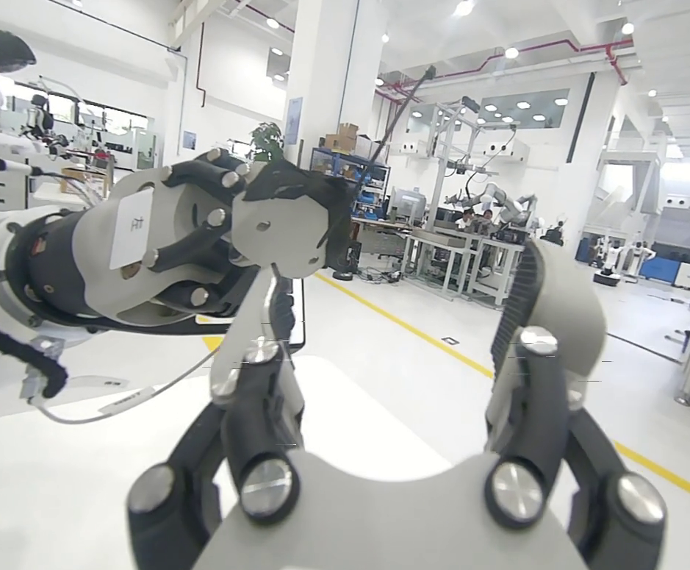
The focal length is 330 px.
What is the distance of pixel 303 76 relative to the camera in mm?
4532

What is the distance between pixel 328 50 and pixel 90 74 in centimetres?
433.8

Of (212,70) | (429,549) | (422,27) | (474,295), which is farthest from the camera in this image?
(212,70)

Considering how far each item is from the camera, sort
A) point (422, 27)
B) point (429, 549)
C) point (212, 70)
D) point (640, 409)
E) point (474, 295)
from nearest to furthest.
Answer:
point (429, 549)
point (640, 409)
point (474, 295)
point (422, 27)
point (212, 70)

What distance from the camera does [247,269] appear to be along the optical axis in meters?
0.159

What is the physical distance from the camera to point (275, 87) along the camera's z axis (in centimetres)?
676.6

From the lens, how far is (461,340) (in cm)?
267.9

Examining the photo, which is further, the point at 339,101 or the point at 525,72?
the point at 525,72

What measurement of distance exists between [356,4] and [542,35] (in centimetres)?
327.5

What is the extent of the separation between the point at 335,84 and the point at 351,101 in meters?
0.328

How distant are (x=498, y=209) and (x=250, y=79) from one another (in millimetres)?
5712

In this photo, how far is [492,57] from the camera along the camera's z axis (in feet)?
19.178

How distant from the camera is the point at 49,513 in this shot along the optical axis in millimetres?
392

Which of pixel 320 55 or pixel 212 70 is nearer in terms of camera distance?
pixel 320 55

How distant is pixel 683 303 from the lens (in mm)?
5037

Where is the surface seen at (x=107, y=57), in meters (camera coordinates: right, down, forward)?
(-3.987, -3.926, 5.997)

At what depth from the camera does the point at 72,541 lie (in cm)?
37.0

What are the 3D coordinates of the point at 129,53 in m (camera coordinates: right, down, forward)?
(-3.747, -4.145, 6.148)

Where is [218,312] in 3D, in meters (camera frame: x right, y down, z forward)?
(-0.058, 0.012, 0.167)

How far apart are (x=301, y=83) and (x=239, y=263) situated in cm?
528.5

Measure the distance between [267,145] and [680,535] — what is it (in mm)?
5727

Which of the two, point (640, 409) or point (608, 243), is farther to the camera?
point (608, 243)

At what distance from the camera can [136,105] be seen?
6357 millimetres
